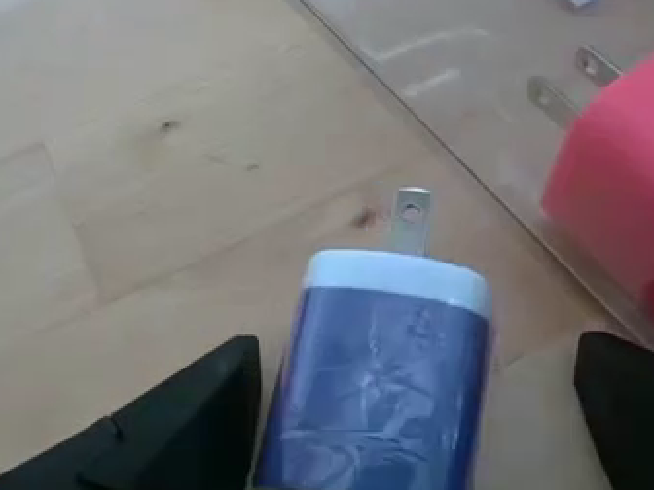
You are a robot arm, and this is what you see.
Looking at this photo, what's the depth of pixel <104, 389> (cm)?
approx. 10.6cm
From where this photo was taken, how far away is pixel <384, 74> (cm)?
approx. 12.7cm
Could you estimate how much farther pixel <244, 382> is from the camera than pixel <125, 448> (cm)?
approx. 2.7cm
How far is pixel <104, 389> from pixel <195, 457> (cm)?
approx. 3.6cm
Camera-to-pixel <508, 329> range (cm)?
approx. 10.2cm
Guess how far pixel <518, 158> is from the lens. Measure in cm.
approx. 11.6cm
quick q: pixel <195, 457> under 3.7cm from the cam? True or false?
false
